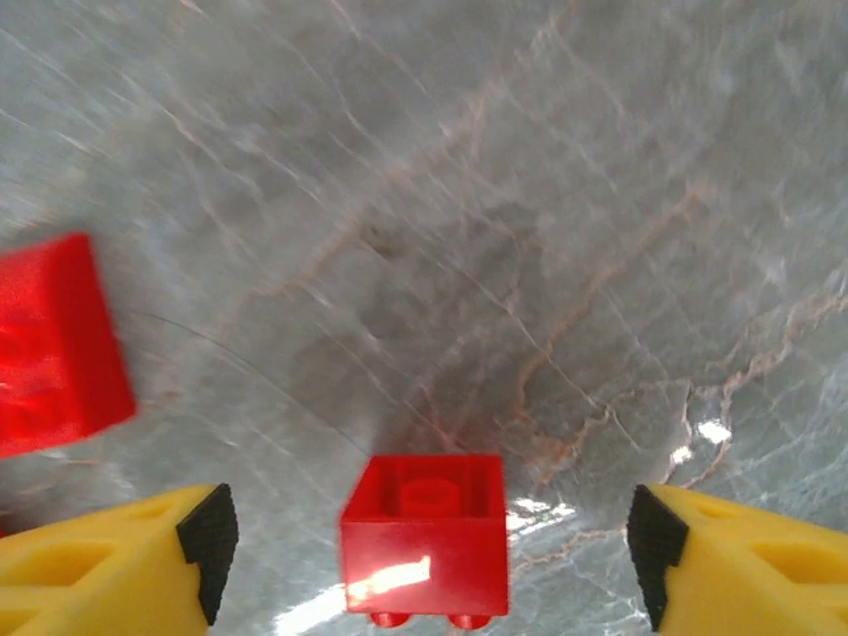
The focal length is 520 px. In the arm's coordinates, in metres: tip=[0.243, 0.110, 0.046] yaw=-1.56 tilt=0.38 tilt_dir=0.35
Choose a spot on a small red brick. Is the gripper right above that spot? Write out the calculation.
Small red brick: pixel (424, 537)
Going straight down, the gripper lands at: (437, 486)
Offset right in the picture ≈ -0.002 m
Offset up in the picture ≈ -0.006 m
Picture right, in the arm's axes = (cos(yaw), sin(yaw)) = (cos(-1.56), sin(-1.56)) = (0.011, -1.000)
Picture up, in the arm's axes = (-sin(yaw), cos(yaw)) = (1.000, 0.011)
Move = offset right × picture right + offset up × picture up = -0.002 × (0.011, -1.000) + (-0.006) × (1.000, 0.011) = (-0.006, 0.002) m
Target = tip + move = (0.243, 0.110) + (-0.006, 0.002) = (0.237, 0.112) m
Distance to move = √((-0.006)² + 0.002²) = 0.006 m
Lined up (within 0.02 m)? 0.006 < 0.02, so yes
